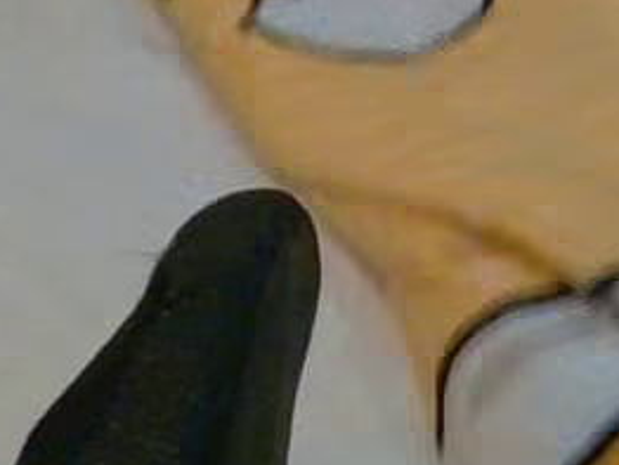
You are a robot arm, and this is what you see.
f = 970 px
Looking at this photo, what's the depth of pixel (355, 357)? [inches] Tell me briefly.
Depth: 13.4 inches.
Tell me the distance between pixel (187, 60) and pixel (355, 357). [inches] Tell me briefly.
Around 8.7 inches, point to point.
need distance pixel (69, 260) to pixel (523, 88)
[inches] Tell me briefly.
Somewhere around 7.9 inches.
